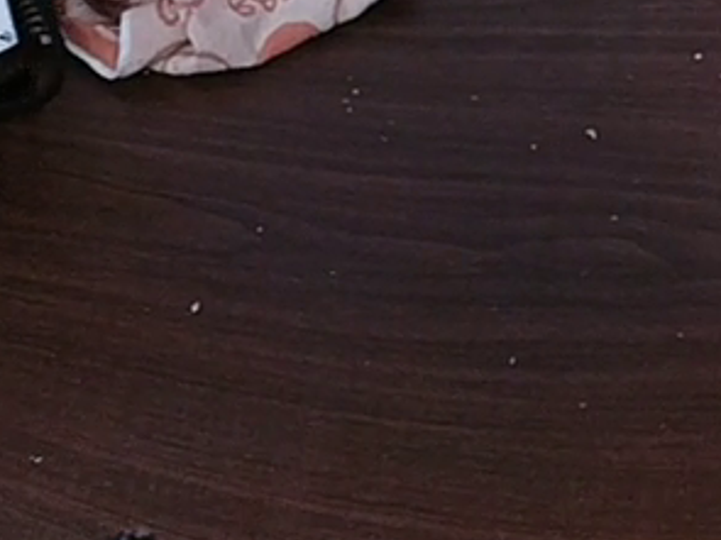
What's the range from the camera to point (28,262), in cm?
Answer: Somewhere near 45.3cm.
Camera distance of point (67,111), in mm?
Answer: About 508mm.
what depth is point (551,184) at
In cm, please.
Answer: Point (551,184) sits about 41.3cm away.
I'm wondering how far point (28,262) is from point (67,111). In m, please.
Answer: Just about 0.110m.
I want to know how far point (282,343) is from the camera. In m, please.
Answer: Its depth is about 0.398m.
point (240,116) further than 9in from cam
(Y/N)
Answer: Y
